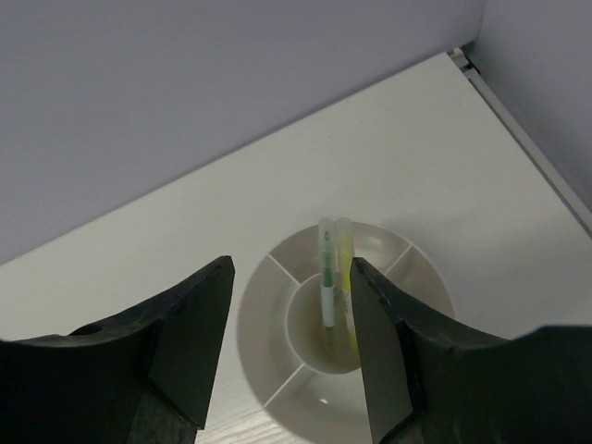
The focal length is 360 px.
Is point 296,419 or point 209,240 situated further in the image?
point 209,240

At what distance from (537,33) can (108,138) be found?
411mm

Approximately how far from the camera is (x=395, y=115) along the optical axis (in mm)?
396

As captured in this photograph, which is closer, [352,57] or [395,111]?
[352,57]

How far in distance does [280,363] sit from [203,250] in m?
0.176

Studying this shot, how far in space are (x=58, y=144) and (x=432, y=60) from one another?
39.6 centimetres

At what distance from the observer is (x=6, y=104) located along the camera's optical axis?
0.926 feet

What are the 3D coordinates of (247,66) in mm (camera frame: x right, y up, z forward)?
(-53, 142, 334)

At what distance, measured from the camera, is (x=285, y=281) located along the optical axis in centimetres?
26.6

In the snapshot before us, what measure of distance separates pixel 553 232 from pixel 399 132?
0.568 feet

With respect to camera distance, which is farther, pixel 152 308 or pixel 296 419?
pixel 296 419

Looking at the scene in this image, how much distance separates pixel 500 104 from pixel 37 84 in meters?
0.435

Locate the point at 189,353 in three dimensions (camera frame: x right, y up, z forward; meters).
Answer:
(-0.031, -0.036, 0.097)

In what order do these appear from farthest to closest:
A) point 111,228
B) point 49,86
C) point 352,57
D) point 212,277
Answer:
point 111,228 > point 352,57 > point 49,86 > point 212,277

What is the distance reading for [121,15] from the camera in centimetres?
25.7

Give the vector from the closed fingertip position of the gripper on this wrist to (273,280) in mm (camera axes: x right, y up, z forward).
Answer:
(-17, -26, 118)

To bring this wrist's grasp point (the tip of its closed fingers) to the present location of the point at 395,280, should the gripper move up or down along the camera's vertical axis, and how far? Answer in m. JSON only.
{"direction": "down", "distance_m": 0.023}

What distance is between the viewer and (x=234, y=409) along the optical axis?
327 mm

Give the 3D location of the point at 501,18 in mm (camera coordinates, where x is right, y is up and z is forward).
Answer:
(198, 201, 359)

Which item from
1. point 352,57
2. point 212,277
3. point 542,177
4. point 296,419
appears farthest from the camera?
point 352,57

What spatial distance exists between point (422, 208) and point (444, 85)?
147 millimetres

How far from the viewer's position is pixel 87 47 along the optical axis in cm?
26.8

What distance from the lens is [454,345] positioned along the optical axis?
0.201 feet

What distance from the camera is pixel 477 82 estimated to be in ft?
1.317

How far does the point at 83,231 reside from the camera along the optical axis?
1.442 feet

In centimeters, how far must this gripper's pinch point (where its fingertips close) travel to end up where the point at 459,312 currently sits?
22.4

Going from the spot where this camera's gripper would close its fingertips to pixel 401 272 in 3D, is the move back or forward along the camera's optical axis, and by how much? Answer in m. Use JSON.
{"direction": "forward", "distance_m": 0.099}
